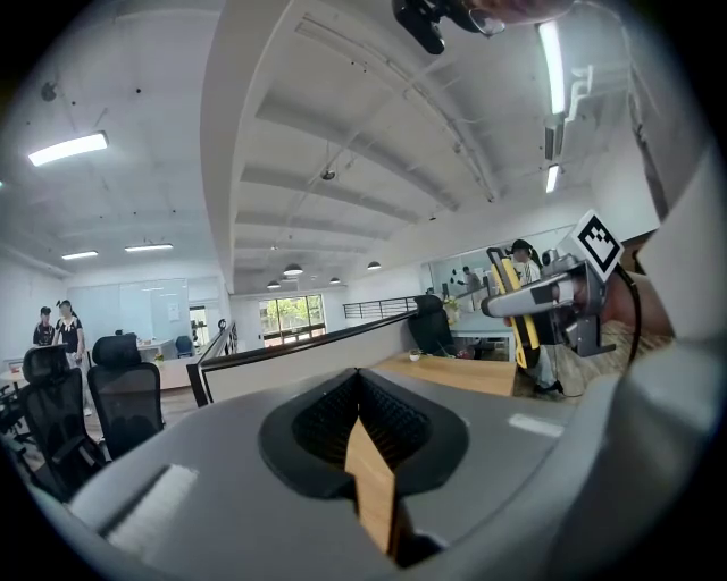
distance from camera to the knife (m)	0.15
